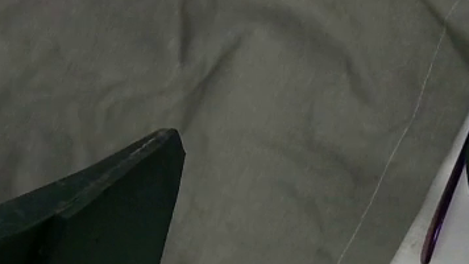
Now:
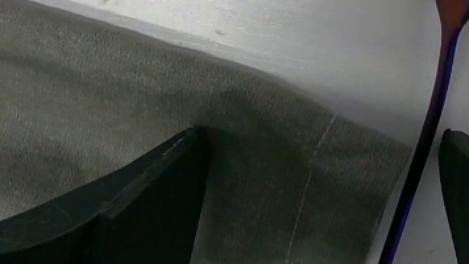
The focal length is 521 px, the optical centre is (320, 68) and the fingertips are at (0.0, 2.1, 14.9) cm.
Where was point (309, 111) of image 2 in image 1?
out of view
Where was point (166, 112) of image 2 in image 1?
out of view
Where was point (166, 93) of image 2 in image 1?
out of view
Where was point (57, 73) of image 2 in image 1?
out of view
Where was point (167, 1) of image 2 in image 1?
out of view
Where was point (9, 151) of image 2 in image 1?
[262, 7]
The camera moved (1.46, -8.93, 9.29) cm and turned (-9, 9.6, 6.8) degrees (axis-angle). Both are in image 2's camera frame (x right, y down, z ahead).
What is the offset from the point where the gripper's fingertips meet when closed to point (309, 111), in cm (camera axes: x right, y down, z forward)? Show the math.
In image 1: out of view, so can't triangulate
Depth by eye: about 14.9 cm
Right of the camera = (x - centre x) * depth / focal length = (309 - 320) * 14.9 / 521 = -0.3 cm
Down from the camera = (y - centre y) * depth / focal length = (111 - 68) * 14.9 / 521 = 1.2 cm
Offset = (right, down, depth) - fingertips = (-0.3, 1.2, 14.9) - (0.0, 2.1, 14.9) = (-0.3, -0.9, 0.0) cm
Between the fingers? maybe
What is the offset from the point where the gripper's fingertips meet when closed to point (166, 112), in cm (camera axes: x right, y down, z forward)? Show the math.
In image 1: out of view, so can't triangulate
Depth by eye: about 15.2 cm
Right of the camera = (x - centre x) * depth / focal length = (166 - 320) * 15.2 / 521 = -4.5 cm
Down from the camera = (y - centre y) * depth / focal length = (112 - 68) * 15.2 / 521 = 1.3 cm
Offset = (right, down, depth) - fingertips = (-4.5, 1.3, 15.2) - (0.0, 2.1, 14.9) = (-4.5, -0.8, 0.3) cm
Between the fingers? maybe
